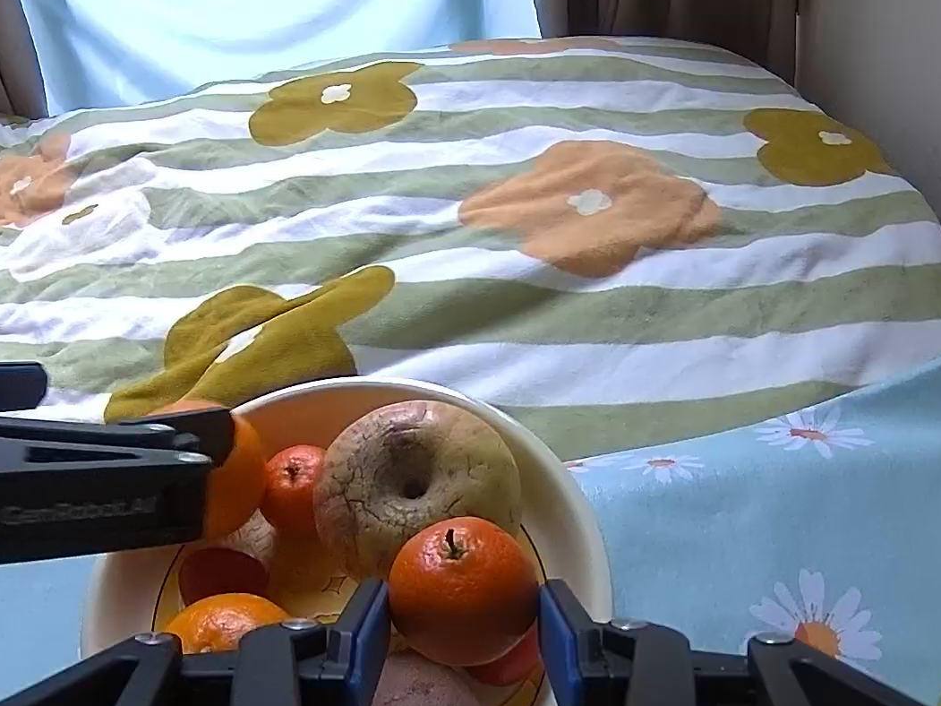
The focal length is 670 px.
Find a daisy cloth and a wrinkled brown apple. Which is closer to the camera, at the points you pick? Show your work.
Daisy cloth: pixel (910, 526), depth ≈ 25.3 cm
Wrinkled brown apple: pixel (413, 465), depth ≈ 22.1 cm
Depths: 22.1 < 25.3
Closer to the camera: wrinkled brown apple
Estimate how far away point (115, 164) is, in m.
0.881
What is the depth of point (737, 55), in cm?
102.3
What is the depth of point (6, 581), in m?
0.277
